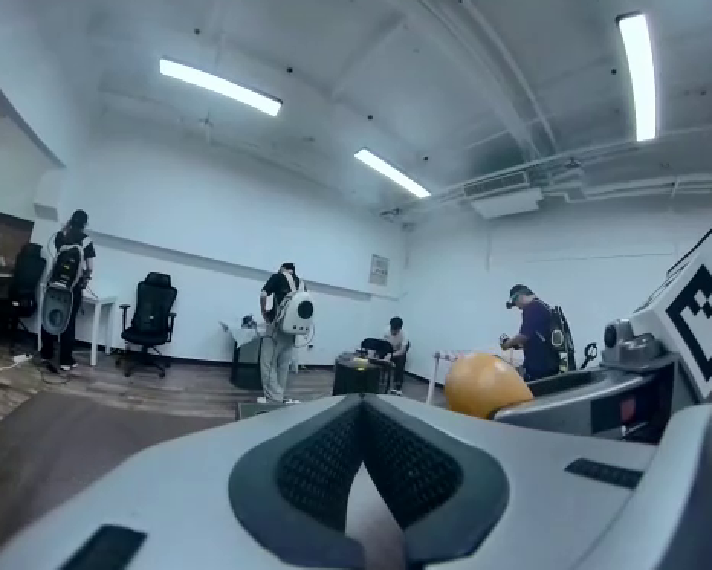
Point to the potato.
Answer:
(486, 382)

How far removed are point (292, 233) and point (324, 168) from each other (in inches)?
48.85

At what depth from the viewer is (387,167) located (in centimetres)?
273.1

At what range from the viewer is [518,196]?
2748 mm

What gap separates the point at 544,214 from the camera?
9.842 ft

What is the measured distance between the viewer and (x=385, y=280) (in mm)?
4884

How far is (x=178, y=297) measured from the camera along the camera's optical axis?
2.806m

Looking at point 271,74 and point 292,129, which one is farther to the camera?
point 292,129

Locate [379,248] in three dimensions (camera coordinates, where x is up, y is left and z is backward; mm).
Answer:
(771, -498, -4799)

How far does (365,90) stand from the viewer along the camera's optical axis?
7.391 ft

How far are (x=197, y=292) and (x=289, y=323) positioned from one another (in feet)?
5.925

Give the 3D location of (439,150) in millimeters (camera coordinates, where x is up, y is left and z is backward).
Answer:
(2011, -1242, -3048)

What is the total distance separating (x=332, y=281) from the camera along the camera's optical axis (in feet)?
13.701

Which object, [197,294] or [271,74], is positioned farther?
[197,294]

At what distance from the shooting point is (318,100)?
7.960 ft

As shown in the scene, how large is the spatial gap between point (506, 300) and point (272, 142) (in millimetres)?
4528

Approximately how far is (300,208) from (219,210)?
51.98 inches
